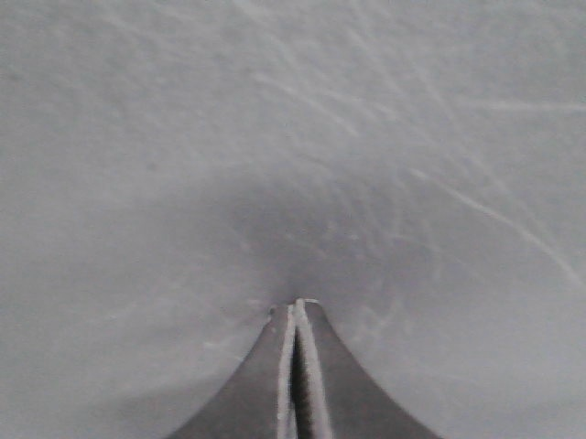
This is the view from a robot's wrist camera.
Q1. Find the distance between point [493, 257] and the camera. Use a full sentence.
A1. In camera coordinates, point [493, 257] has a depth of 123 mm.

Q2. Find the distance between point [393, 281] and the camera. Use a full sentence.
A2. In camera coordinates, point [393, 281] has a depth of 124 mm.

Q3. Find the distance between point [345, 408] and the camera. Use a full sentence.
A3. In camera coordinates, point [345, 408] has a depth of 69 mm.

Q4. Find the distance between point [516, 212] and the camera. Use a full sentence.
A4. In camera coordinates, point [516, 212] has a depth of 119 mm.

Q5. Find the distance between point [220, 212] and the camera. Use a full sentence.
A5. In camera coordinates, point [220, 212] has a depth of 112 mm.

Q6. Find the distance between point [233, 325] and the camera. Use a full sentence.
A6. In camera coordinates, point [233, 325] has a depth of 124 mm.

